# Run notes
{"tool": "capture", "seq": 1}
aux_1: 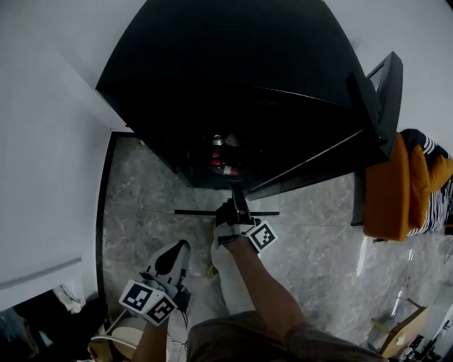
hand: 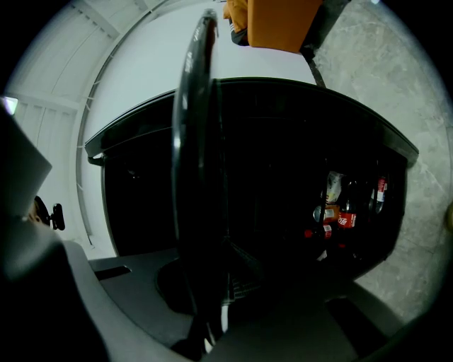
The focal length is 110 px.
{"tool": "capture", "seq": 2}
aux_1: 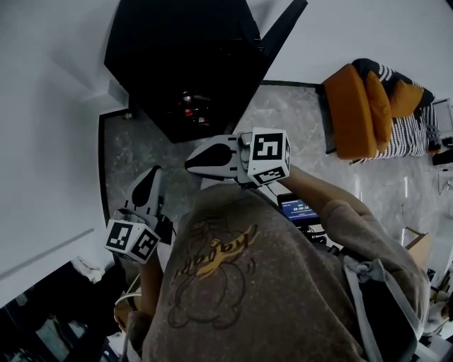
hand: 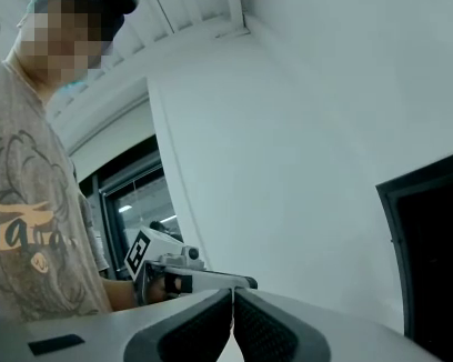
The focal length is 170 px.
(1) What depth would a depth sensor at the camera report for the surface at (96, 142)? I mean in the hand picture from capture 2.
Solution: Approx. 162.3 centimeters
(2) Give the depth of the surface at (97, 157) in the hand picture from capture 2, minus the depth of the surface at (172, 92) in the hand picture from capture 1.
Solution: 147.6 centimeters
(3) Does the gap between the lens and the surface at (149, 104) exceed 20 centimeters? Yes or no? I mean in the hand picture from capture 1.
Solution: No
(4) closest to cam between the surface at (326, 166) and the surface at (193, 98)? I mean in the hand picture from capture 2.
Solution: The surface at (326, 166)
